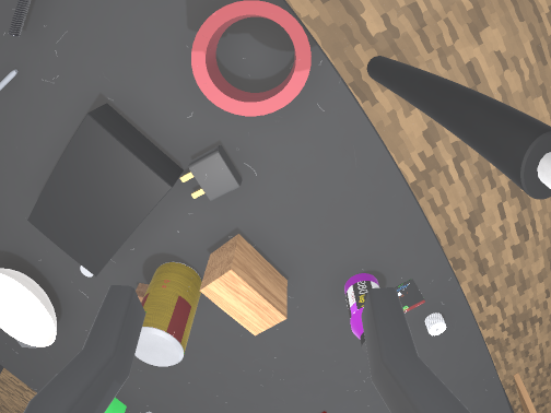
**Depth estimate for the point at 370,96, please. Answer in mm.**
1184 mm

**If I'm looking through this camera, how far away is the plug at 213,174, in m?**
0.364 m

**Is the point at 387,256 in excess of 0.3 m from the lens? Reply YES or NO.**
YES

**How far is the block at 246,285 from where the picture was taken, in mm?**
370 mm

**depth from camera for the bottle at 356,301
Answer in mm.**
407 mm

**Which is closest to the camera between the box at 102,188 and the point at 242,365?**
the box at 102,188

